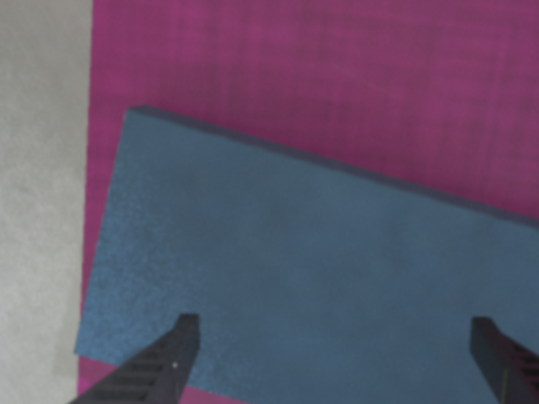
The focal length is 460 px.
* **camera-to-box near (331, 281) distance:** 19 cm.
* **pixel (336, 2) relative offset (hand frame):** 0 cm to the right / 12 cm up / 5 cm forward.
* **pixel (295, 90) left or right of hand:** Left.
